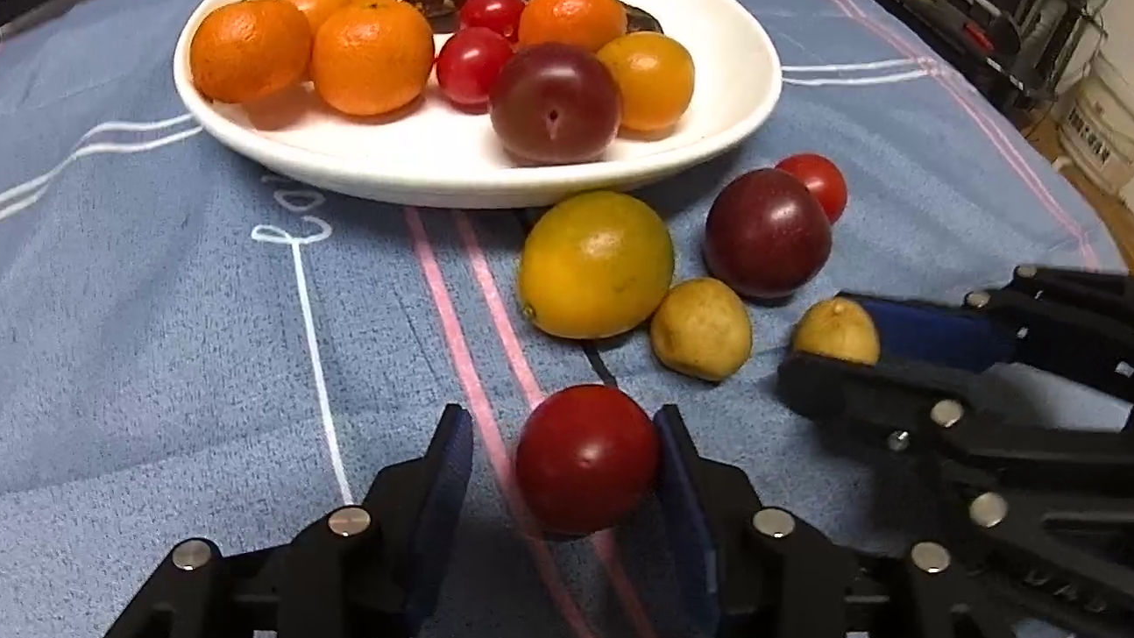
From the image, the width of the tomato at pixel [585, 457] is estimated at 3.0 cm.
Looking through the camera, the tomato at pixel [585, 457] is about 10.0 cm away.
